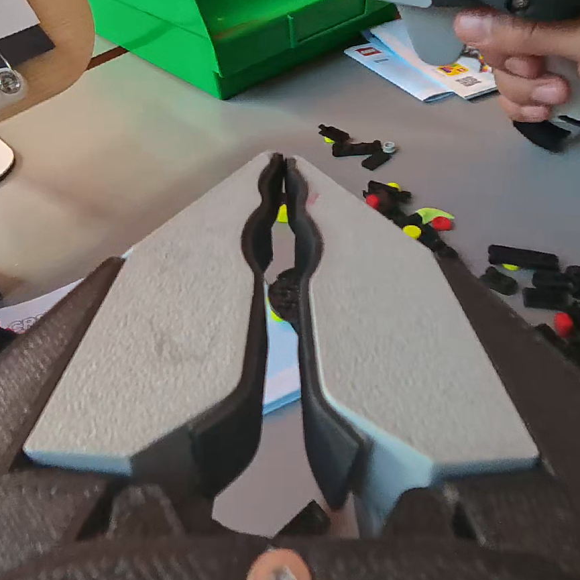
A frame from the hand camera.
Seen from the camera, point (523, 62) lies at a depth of 24.0 cm.
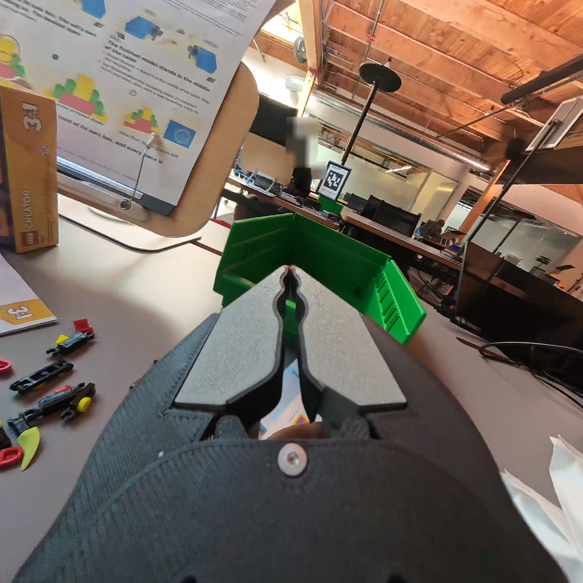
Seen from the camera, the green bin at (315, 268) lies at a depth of 51.9 cm.
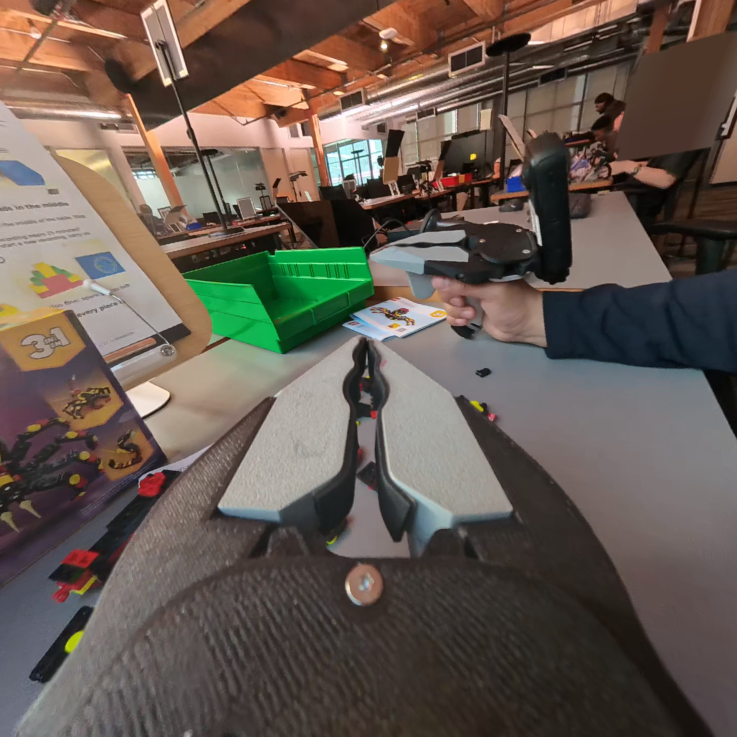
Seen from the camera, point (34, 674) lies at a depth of 14.6 cm.
